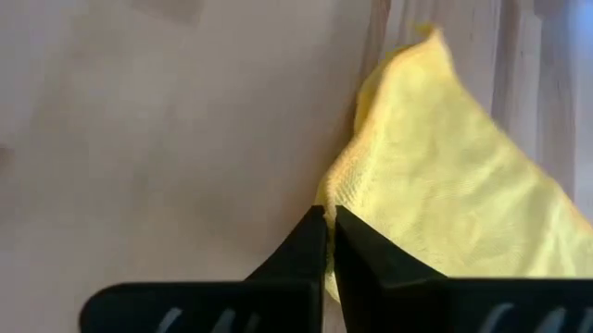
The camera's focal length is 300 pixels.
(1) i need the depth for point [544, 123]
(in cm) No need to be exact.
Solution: About 21 centimeters.
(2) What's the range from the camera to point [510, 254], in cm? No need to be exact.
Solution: The camera is 17 centimeters from point [510, 254].
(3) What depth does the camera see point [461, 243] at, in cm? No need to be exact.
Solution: Close to 16 centimeters.
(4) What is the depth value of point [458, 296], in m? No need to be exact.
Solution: Roughly 0.04 meters.
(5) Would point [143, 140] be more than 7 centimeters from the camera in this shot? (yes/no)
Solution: Yes.
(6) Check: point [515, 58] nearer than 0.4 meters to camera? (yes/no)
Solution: Yes.
